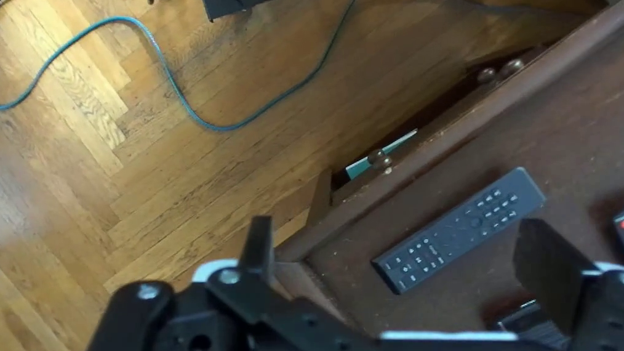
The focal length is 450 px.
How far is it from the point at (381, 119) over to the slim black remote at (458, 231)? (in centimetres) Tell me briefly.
Looks like 68.9 cm.

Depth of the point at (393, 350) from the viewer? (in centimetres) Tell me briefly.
Around 8.7 cm.

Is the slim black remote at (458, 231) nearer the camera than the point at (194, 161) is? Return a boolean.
true

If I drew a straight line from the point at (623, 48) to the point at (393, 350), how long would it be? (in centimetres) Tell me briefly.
48.1 cm or so.

